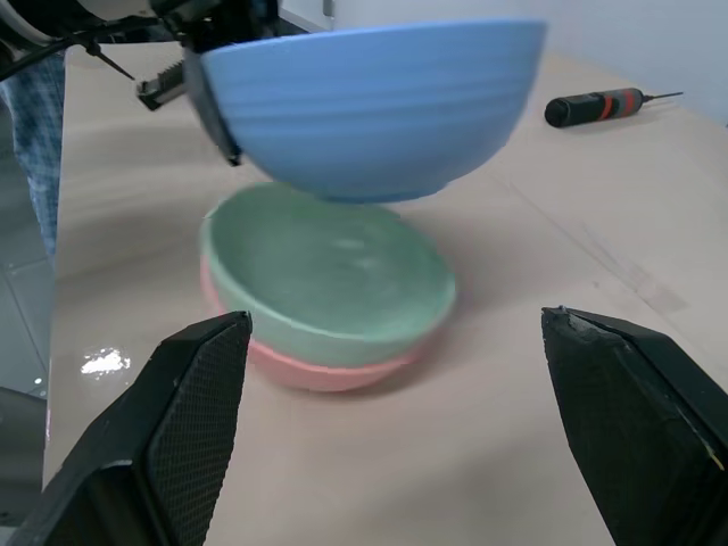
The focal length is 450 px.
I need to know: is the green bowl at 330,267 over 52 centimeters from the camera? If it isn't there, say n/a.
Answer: no
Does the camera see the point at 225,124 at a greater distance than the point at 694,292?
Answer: no
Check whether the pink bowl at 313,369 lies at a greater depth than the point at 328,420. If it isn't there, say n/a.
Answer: no
